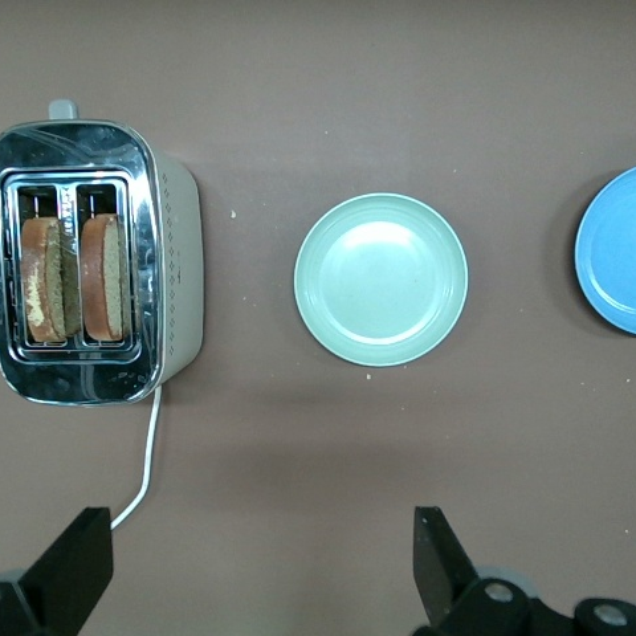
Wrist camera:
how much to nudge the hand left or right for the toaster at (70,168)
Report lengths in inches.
From here, 7.1 inches to the left.

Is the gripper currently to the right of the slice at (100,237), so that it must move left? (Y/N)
Y

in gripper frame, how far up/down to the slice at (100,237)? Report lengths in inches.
The gripper should go 4.3 inches up.

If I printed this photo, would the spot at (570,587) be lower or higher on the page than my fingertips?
In the photo, the spot at (570,587) appears lower than the fingertips.

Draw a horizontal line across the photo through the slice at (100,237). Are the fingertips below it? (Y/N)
Y.

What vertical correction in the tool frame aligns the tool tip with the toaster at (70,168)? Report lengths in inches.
Jog 6.6 inches up.

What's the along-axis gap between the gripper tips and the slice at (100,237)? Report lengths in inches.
Something like 9.8 inches.

